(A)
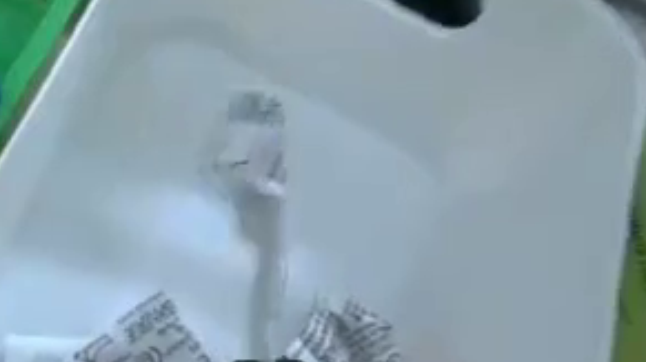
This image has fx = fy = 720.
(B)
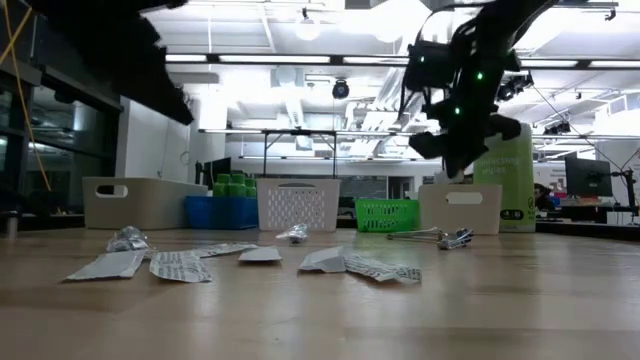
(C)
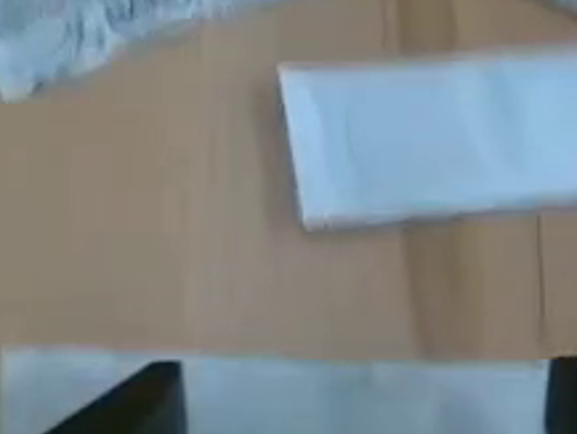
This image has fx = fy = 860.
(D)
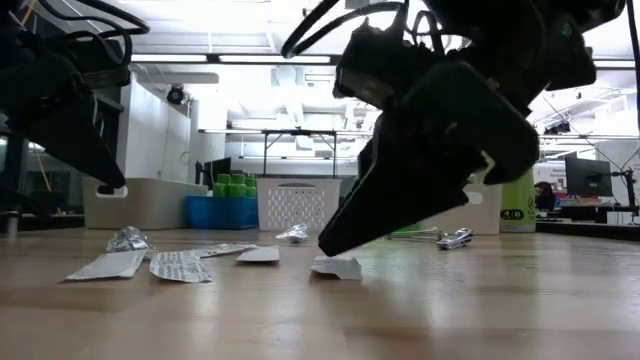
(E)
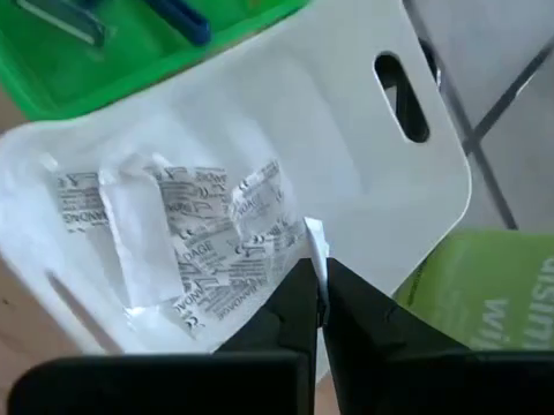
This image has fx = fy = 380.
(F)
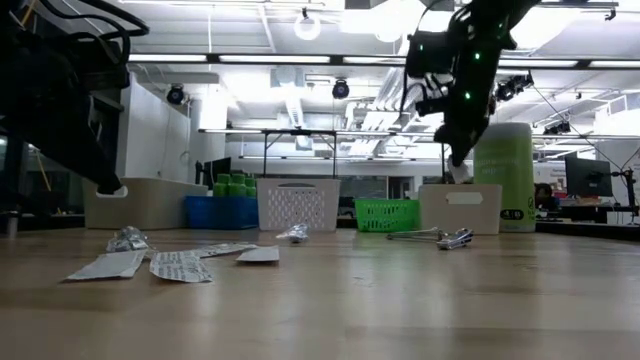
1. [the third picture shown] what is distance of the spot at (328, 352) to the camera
Approx. 12.3 centimeters
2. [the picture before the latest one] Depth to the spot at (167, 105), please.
Approx. 20.2 centimeters
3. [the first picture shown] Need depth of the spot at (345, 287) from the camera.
Approx. 22.8 centimeters
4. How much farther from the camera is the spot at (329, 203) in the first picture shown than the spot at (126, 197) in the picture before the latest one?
5.6 centimeters
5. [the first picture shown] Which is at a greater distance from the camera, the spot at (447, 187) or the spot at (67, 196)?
The spot at (447, 187)
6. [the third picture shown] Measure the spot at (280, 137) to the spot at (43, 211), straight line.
Approx. 3.9 centimeters
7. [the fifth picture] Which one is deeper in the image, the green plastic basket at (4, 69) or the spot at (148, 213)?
The spot at (148, 213)
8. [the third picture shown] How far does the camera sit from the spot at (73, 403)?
Approx. 11.9 centimeters
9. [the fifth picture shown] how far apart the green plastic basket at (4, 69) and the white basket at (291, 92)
Approx. 15.6 centimeters
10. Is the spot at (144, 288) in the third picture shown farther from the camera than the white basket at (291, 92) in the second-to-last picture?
Nope
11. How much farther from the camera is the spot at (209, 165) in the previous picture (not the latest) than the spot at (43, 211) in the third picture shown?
8.0 centimeters
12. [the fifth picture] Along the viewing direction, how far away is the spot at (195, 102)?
Approx. 21.0 centimeters
